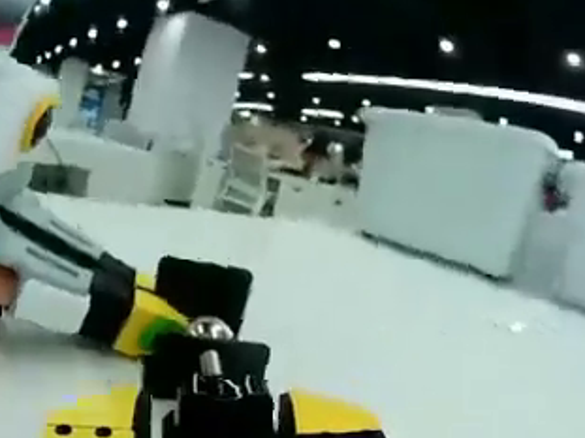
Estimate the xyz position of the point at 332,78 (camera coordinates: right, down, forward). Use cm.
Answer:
(56.3, -182.9, 498.8)

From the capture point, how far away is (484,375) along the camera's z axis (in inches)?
10.15

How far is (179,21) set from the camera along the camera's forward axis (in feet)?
13.716

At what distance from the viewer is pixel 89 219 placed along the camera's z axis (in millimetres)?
422

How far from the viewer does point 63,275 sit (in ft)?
0.487

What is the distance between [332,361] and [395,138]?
0.652 metres

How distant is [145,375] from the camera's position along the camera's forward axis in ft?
0.513

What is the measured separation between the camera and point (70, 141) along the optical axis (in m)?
1.683

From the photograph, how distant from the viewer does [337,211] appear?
2930 mm

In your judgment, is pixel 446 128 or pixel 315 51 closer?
pixel 446 128

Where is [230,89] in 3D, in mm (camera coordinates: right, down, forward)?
(-728, -1591, 4655)

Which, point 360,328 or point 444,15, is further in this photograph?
point 444,15

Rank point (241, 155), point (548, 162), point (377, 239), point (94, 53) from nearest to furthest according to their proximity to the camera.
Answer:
point (548, 162) < point (377, 239) < point (241, 155) < point (94, 53)

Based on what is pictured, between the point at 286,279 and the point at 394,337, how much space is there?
13.7 cm

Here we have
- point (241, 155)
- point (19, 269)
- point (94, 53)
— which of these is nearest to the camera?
point (19, 269)

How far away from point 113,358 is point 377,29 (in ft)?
16.250

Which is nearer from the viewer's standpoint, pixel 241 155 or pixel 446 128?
pixel 446 128

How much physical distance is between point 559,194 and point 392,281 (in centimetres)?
46.1

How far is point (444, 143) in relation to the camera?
0.735m

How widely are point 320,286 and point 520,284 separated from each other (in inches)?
21.10

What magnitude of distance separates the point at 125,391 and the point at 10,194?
12.8cm

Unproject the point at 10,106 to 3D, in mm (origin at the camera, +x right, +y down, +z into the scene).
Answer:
(-114, -47, 128)

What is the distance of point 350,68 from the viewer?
16.154 feet
